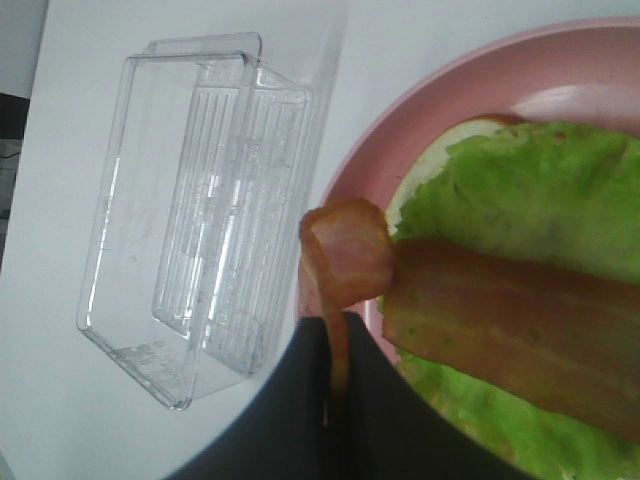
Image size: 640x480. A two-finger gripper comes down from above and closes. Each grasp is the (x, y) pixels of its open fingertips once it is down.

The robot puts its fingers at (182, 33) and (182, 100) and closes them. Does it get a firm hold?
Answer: Yes

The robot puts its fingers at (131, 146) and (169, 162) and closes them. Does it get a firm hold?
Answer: Yes

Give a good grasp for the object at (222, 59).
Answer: [[202, 109], [220, 18]]

